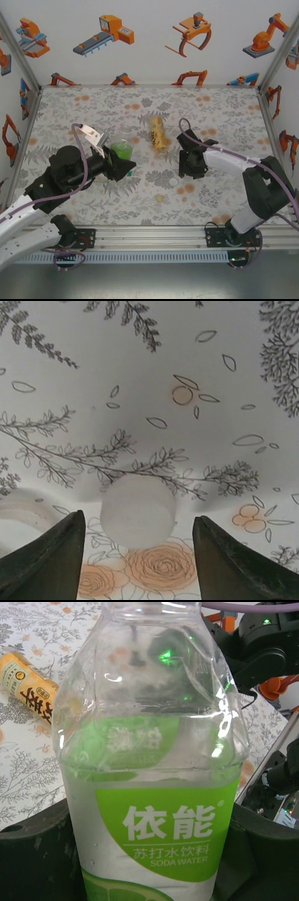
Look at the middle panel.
The distance from the gripper fingertips to the white cap @ column 137, row 506 is what? (in m) Return JSON.
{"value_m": 0.01}

